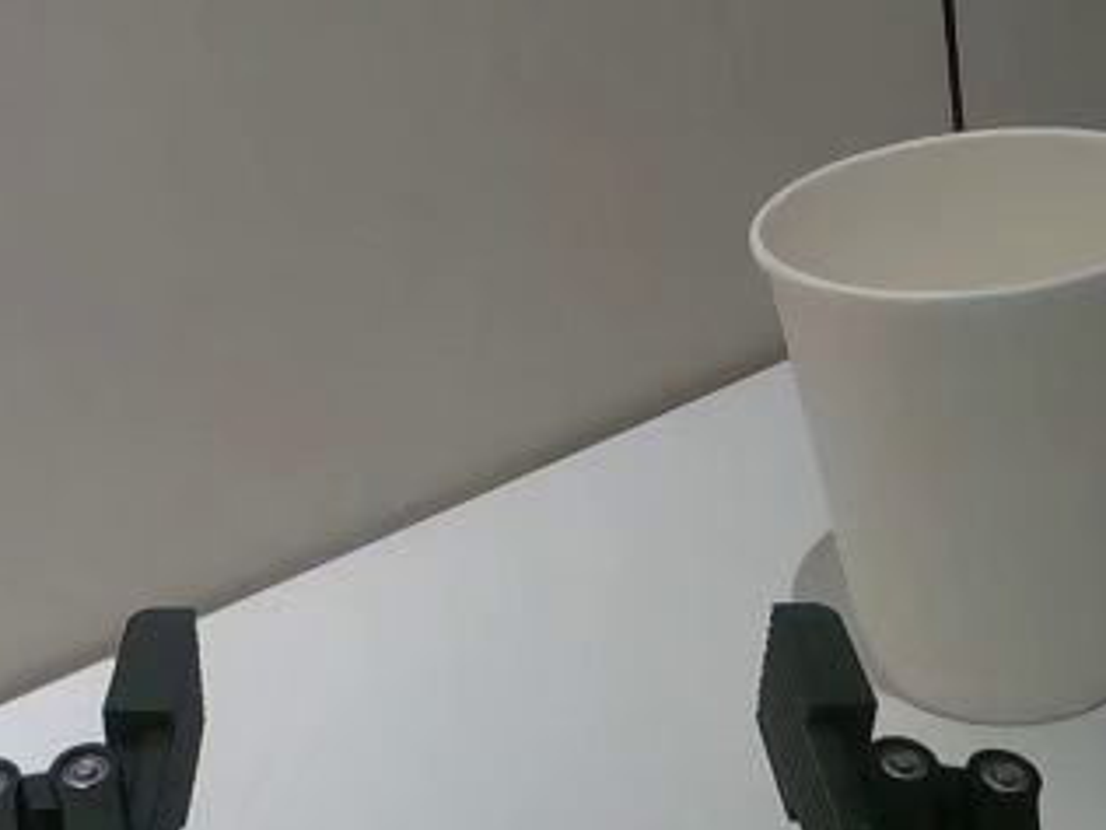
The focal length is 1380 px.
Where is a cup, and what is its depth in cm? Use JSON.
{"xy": [992, 415], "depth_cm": 25.9}
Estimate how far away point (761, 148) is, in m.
0.46
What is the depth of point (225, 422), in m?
0.41
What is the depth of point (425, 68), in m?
0.40
